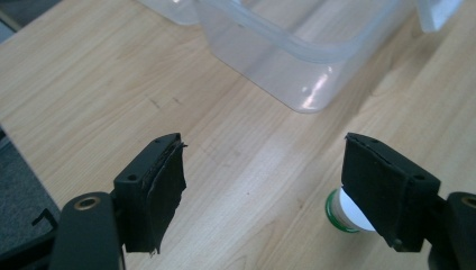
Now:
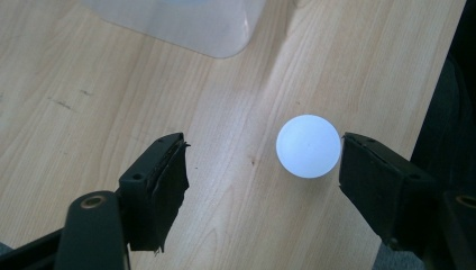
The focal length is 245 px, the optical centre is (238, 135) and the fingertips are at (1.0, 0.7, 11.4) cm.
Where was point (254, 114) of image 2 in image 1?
[314, 165]
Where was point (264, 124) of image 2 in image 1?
[320, 176]
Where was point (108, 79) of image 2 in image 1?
[199, 96]
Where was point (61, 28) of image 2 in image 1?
[178, 50]
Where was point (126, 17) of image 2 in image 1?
[232, 57]
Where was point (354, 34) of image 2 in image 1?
[417, 129]
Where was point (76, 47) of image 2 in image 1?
[184, 66]
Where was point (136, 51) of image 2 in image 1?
[229, 84]
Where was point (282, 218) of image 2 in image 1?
[314, 269]
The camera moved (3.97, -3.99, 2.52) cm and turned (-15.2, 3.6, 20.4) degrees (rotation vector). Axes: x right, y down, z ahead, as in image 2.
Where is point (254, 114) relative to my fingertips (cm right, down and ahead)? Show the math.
In image 1: (314, 165)
Lens distortion: small
Without the rotation = (314, 165) rotated by (15.2, -3.6, -20.4) degrees = (293, 75)
Parallax in x = 293 - 254 = 39 px
Pixels from centre = 293 - 238 = 55 px
Depth = (focal length * move right - pixels from centre * move ahead) / parallax = (245 * 3.97 - 55 * 2.52) / 39 = (972.65 - 138.6) / 39 = 834.05 / 39 = 21.4 cm
Right of the camera = (x - centre x) * depth / focal length = (254 - 238) * 21.4 / 245 = 1.4 cm
Down from the camera = (y - centre y) * depth / focal length = (114 - 135) * 21.4 / 245 = -1.8 cm
From the fingertips = (right, down, depth) - fingertips = (1.4, -1.8, 21.4) - (1.0, 0.7, 11.4) = (0.4, -2.5, 10.0) cm
Would closing now pinch that exact spot? no
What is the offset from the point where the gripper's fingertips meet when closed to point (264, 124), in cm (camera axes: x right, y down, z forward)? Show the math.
In image 1: (320, 176)
Lens distortion: small
Without the rotation = (320, 176) rotated by (15.2, -3.6, -20.4) degrees = (301, 84)
Parallax in y = 84 - 124 = -40 px
Pixels from centre = 84 - 135 = -51 px
Depth = (focal length * move down - pixels from centre * move ahead) / parallax = (245 * (-3.99) - (-51) * 2.52) / (-40) = (-977.55 - (-128.52)) / (-40) = -849.03 / (-40) = 21.2 cm
Right of the camera = (x - centre x) * depth / focal length = (264 - 238) * 21.2 / 245 = 2.2 cm
Down from the camera = (y - centre y) * depth / focal length = (124 - 135) * 21.2 / 245 = -1.0 cm
From the fingertips = (right, down, depth) - fingertips = (2.2, -1.0, 21.2) - (1.0, 0.7, 11.4) = (1.2, -1.7, 9.8) cm
Would closing now pinch that exact spot? no
